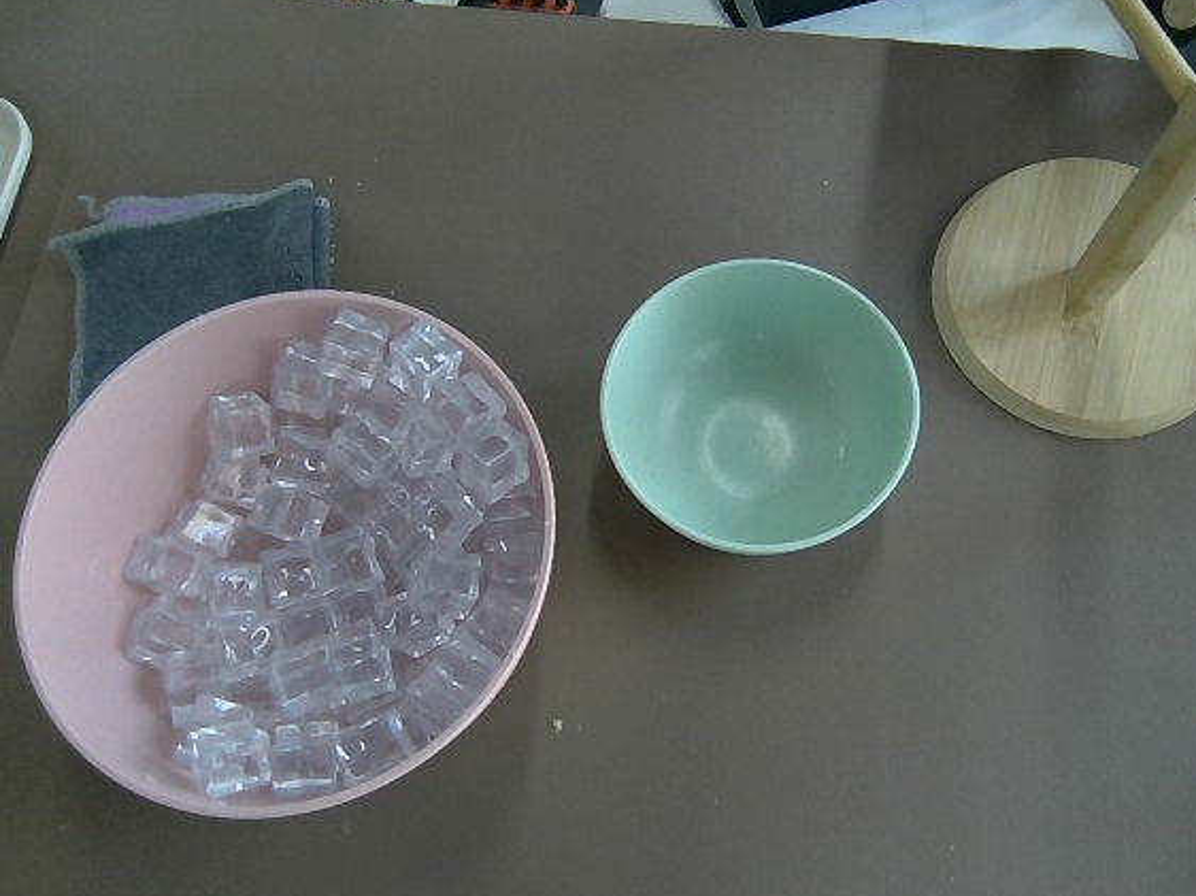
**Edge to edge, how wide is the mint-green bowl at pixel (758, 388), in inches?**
Close to 5.2 inches.

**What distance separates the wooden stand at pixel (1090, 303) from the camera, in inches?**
18.5 inches from the camera.

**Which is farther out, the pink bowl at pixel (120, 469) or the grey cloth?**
I'd go with the grey cloth.

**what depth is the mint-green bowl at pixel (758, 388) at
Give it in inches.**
About 18.2 inches from the camera.

